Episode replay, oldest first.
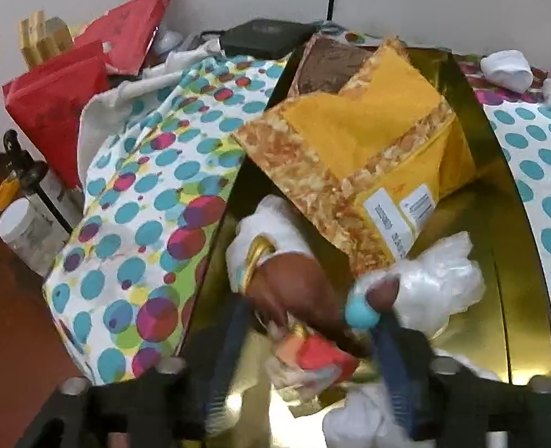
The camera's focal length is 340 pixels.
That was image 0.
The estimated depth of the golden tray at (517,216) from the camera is 14 centimetres.
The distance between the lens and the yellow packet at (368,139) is 16 centimetres.
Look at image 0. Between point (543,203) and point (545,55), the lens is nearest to point (543,203).
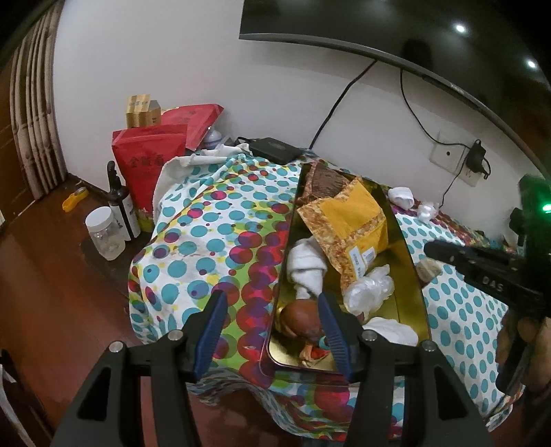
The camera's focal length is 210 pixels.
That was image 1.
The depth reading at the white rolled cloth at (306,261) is 21 centimetres.
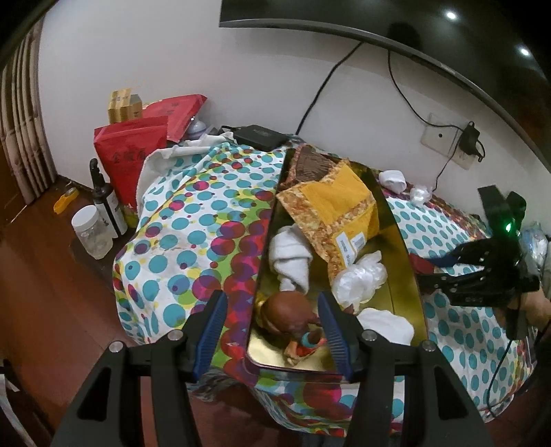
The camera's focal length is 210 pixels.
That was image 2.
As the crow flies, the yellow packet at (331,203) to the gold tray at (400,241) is 10 centimetres.
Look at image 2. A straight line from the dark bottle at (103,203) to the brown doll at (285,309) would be 43 centimetres long.
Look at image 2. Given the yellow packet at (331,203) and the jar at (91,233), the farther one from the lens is the jar.
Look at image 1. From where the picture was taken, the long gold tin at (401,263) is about 24 centimetres away.
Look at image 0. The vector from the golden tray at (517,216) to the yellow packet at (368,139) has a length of 9 centimetres.
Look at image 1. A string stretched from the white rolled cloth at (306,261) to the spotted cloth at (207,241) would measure 14 centimetres.
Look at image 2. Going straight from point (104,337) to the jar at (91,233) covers 65 centimetres.
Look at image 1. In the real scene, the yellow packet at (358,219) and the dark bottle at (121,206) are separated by 45 centimetres, point to point.
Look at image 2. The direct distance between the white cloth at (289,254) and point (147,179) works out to 33 centimetres.
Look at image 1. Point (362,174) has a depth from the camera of 51 centimetres.
